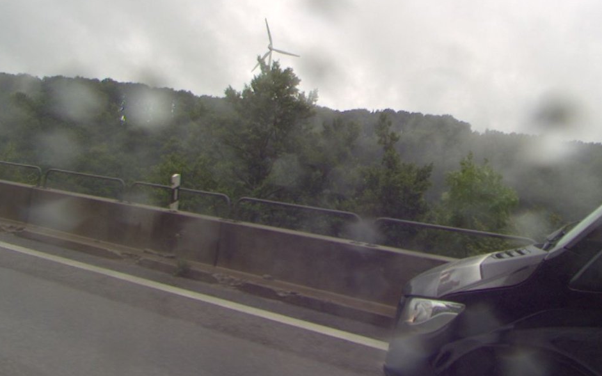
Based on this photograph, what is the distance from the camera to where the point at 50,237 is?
1142 cm

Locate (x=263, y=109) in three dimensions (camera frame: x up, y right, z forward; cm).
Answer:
(241, -117, 2024)

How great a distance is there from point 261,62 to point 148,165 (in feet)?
17.8

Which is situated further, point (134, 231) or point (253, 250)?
point (134, 231)

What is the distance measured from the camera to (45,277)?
824cm

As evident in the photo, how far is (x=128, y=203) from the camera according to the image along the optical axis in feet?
37.5

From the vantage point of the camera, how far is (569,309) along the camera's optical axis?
2.55 meters

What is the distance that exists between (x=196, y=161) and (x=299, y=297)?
10.9m

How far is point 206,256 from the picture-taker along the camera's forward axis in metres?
10.2

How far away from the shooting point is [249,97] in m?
22.4

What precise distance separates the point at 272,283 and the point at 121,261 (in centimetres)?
263

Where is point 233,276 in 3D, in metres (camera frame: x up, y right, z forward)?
(-1.22, -0.96, 9.07)

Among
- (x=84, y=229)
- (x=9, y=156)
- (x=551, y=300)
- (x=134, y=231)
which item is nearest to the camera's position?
(x=551, y=300)

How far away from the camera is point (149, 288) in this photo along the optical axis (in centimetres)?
827

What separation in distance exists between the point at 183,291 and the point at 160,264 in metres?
1.68

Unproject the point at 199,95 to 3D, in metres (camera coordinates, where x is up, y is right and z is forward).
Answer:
(2.96, -3.34, 21.30)

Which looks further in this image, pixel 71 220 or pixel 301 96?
pixel 301 96

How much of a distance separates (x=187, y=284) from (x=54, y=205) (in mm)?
4681

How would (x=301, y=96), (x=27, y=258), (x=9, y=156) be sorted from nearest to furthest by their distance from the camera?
(x=27, y=258) → (x=301, y=96) → (x=9, y=156)

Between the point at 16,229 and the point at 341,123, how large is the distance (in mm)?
11387

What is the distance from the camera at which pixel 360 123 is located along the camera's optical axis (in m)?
21.3

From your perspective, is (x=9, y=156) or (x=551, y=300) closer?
(x=551, y=300)

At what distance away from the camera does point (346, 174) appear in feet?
63.2
